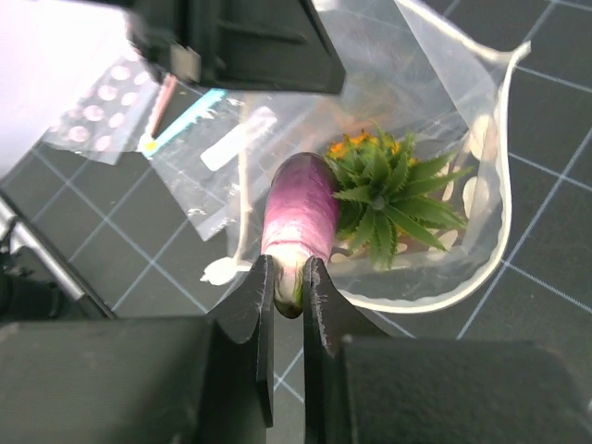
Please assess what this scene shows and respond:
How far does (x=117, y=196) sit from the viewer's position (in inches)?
19.14

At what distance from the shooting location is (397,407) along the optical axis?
0.113 ft

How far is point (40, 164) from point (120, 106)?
0.15 m

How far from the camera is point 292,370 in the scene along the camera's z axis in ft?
1.15

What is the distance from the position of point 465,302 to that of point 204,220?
0.971 ft

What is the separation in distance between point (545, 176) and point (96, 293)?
0.52m

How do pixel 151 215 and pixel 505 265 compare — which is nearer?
pixel 505 265

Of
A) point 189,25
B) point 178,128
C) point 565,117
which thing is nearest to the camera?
point 189,25

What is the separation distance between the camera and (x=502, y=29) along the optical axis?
1.427ft

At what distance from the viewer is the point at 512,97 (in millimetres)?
400

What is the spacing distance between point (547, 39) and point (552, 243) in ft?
0.82

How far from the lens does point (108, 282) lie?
1.443ft

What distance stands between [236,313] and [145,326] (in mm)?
54

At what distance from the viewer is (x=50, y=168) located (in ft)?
1.77

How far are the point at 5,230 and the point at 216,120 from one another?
33.0cm

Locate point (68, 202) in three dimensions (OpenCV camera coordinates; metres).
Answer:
(-0.321, -0.027, 0.505)

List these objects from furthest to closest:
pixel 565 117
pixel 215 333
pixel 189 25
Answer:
pixel 565 117 → pixel 189 25 → pixel 215 333

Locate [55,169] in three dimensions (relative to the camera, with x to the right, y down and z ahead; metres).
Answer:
(-0.362, -0.077, 0.535)

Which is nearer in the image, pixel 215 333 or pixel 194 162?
pixel 215 333

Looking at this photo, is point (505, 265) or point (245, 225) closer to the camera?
point (505, 265)

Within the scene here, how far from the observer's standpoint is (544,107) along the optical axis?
15.20 inches

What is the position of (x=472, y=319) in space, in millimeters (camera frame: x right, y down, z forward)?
(160, 90, 329)

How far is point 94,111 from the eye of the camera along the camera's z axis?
548 mm
